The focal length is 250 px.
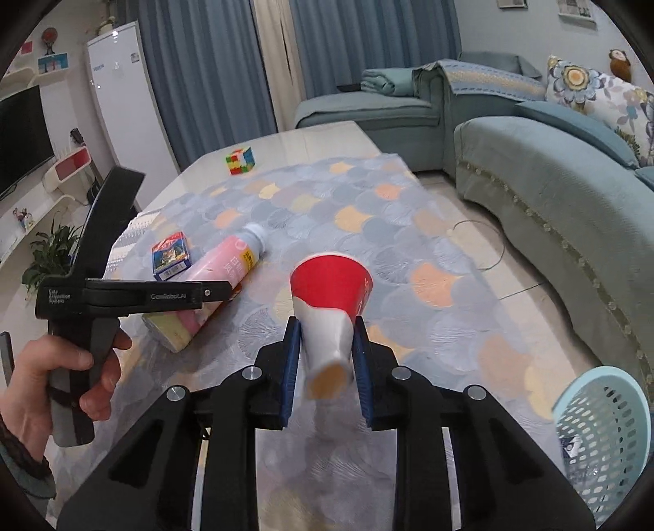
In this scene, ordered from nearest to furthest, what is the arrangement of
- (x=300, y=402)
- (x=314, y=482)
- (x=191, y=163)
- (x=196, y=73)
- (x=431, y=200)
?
(x=314, y=482) < (x=300, y=402) < (x=431, y=200) < (x=196, y=73) < (x=191, y=163)

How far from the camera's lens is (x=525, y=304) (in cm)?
58.6

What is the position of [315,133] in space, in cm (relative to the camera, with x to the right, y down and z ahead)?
(-4.2, -47.1, 81.1)

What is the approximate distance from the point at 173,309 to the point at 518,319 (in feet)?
2.578

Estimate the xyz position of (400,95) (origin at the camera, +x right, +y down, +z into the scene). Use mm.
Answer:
(402, -938, 1121)

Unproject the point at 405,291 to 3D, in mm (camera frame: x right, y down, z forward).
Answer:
(71, 23, 225)

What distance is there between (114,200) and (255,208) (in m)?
0.286

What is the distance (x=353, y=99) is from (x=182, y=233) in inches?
49.35

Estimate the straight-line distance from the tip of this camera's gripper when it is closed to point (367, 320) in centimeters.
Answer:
8.6

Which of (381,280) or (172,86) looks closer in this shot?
(381,280)

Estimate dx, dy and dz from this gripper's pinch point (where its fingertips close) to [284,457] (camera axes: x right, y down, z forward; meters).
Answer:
(-0.030, 0.092, 0.003)

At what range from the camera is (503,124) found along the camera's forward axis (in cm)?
65.5

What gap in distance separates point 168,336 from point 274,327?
0.313 ft

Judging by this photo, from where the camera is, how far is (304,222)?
34.1 cm

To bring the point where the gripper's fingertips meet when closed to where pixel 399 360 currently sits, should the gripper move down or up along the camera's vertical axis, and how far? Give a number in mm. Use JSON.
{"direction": "down", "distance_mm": 35}

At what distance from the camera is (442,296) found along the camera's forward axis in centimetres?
21.2

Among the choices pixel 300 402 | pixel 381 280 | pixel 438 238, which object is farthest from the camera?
pixel 438 238

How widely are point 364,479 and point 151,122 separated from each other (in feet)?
7.368

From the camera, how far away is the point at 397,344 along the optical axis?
7.35 inches

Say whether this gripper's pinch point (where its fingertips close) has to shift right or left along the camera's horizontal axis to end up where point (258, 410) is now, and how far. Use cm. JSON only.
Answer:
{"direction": "left", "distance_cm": 2.1}

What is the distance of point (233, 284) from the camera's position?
246mm

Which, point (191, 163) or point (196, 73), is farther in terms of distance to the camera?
point (191, 163)

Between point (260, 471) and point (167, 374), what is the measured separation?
132mm

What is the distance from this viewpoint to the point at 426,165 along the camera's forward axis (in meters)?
1.200

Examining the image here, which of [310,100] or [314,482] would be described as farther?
[310,100]

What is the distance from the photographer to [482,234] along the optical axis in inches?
33.46

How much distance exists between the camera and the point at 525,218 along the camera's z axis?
630 mm
